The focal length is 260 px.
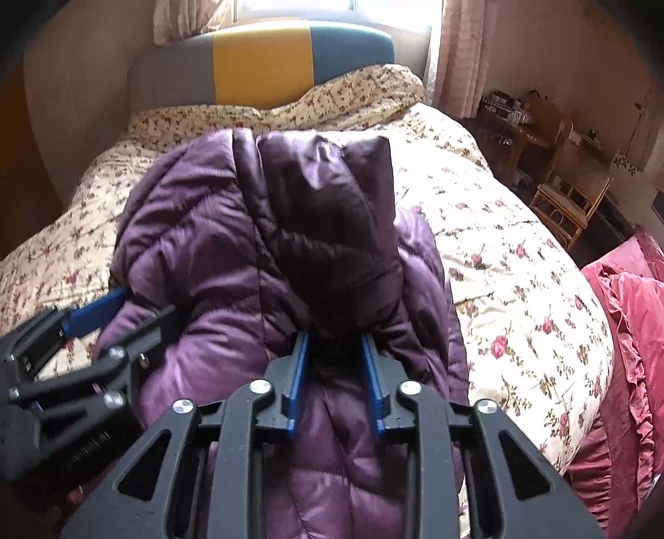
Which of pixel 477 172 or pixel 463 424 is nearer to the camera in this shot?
pixel 463 424

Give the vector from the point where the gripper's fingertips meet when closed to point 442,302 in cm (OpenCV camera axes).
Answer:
(6.2, -2.3, 0.6)

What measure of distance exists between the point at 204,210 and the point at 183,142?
3.051 feet

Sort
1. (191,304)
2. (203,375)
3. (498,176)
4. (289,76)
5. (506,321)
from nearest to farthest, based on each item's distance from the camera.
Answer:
1. (203,375)
2. (191,304)
3. (506,321)
4. (289,76)
5. (498,176)

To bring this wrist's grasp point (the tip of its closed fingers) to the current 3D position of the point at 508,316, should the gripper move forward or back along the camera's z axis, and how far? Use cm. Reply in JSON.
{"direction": "forward", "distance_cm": 9.2}

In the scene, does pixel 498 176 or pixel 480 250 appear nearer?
pixel 480 250

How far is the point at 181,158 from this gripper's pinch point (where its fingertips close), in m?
0.169

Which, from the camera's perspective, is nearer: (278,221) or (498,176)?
(278,221)

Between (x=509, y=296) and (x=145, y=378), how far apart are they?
328 mm

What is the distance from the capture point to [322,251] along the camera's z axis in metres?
0.120

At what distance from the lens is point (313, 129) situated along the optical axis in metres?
0.868

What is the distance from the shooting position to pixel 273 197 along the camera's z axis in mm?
127

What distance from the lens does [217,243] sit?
4.75 inches

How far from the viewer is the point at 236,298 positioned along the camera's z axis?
117 mm

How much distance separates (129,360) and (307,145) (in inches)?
5.54

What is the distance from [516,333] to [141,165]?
0.927 meters

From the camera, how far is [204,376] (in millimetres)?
95

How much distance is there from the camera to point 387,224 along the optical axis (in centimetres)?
12.6

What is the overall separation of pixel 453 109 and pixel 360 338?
1.444 meters

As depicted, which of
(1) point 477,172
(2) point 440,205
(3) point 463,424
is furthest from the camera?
(1) point 477,172

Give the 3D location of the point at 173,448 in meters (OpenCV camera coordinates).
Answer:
(-0.042, 0.045, 0.046)

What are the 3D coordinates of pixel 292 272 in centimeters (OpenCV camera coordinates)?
(-1.9, -0.3, 12.3)

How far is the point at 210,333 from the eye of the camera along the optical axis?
0.109 metres

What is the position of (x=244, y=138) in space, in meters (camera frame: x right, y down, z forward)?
(-0.056, -0.091, 0.140)

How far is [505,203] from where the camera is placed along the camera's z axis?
1.185 ft

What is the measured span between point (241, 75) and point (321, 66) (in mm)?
313

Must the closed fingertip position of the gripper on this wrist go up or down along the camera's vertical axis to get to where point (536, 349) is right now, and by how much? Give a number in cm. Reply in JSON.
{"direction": "down", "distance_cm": 3.8}
